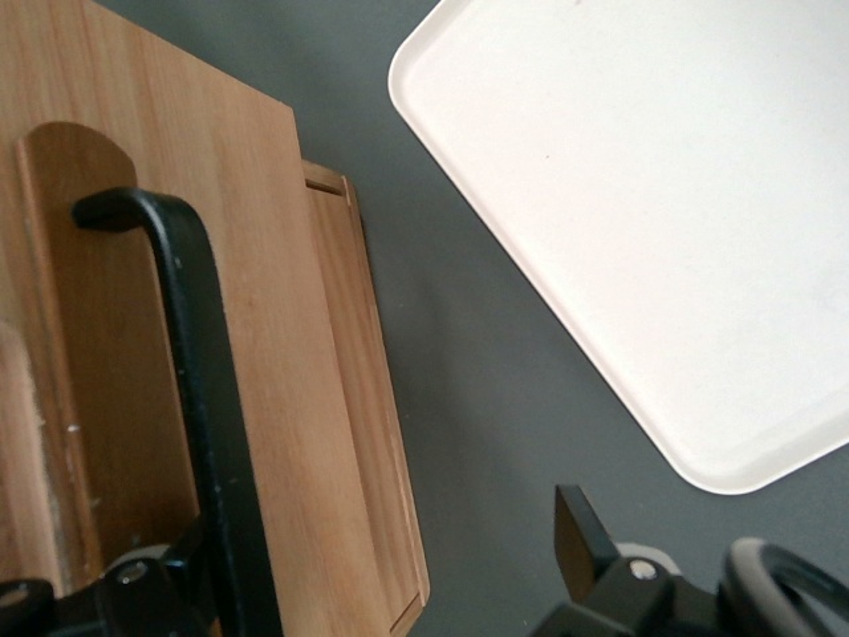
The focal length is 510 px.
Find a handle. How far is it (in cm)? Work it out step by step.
Position in the image: (243, 583)
Opposite edges: (126, 188), (278, 608)
Apparent size = sqrt((278 - 126)^2 + (608 - 188)^2) = 447 px
Actual size: about 11.0 cm
Distance from the camera = focal length * actual size / apparent size = 510 * 11.0 / 447 = 12.6 cm
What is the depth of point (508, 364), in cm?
37.1
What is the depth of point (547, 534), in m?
0.369
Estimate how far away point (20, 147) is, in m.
0.134
